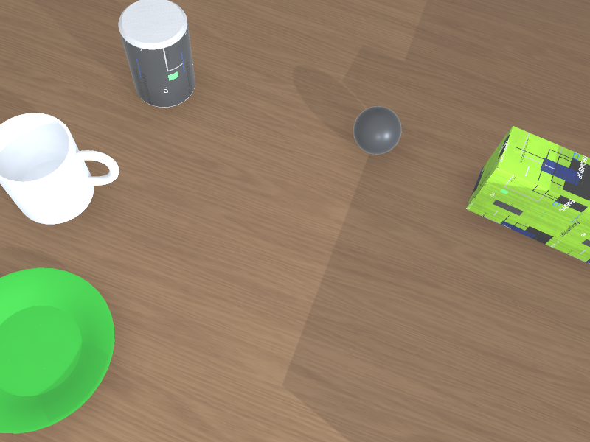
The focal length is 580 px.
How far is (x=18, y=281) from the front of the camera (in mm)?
588

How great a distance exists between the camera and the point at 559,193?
1.930 feet

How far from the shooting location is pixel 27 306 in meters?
0.59

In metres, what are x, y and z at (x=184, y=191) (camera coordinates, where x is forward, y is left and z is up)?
(0.665, 0.127, 0.034)

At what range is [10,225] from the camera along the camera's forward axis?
63.2 centimetres

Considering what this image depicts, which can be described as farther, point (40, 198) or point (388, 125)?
point (388, 125)

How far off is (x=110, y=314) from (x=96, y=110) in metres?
0.27

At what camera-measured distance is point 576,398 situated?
594 millimetres

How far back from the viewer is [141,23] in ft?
2.05

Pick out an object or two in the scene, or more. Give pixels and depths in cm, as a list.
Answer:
- ball (377, 130): 65.8 cm
- can (158, 51): 62.2 cm
- mug (38, 158): 65.3 cm

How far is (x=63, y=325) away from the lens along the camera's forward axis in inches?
23.00

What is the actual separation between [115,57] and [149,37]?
14.4 cm

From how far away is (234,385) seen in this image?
575 millimetres

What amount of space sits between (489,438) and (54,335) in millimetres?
443

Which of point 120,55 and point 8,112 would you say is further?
point 120,55

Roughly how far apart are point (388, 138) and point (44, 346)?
0.43 m

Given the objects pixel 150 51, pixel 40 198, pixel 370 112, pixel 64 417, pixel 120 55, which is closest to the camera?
pixel 64 417

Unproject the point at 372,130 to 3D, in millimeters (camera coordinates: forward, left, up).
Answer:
(660, -88, 104)
